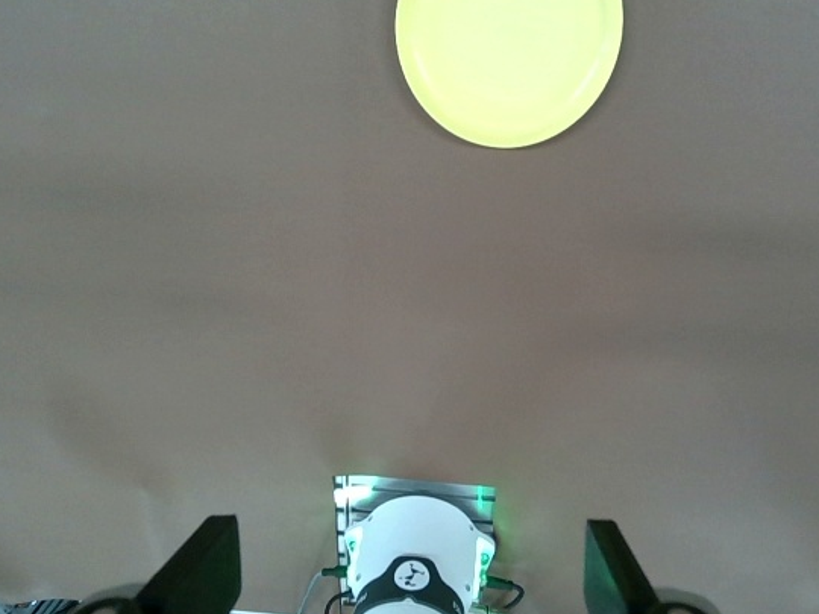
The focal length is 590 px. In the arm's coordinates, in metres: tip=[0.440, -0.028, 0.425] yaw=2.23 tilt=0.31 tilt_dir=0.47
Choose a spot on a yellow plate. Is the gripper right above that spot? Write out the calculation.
Yellow plate: pixel (508, 38)
Going straight down, the gripper lands at: (467, 199)
Error right in the picture: about 0.035 m
Error up in the picture: about 0.137 m
Picture right, in the arm's axes = (cos(yaw), sin(yaw)) = (cos(2.23), sin(2.23)) = (-0.612, 0.790)
Picture up, in the arm's axes = (-sin(yaw), cos(yaw)) = (-0.790, -0.612)
Move = error right * picture right + error up * picture up = 0.035 * (-0.612, 0.790) + 0.137 * (-0.790, -0.612) = (-0.130, -0.056) m
New position = tip + move = (0.440, -0.028) + (-0.130, -0.056) = (0.310, -0.084) m
Distance to move = sqrt((-0.130)^2 + (-0.056)^2) = 0.142 m
Lined up (within 0.02 m)? 0.142 >= 0.02, so no
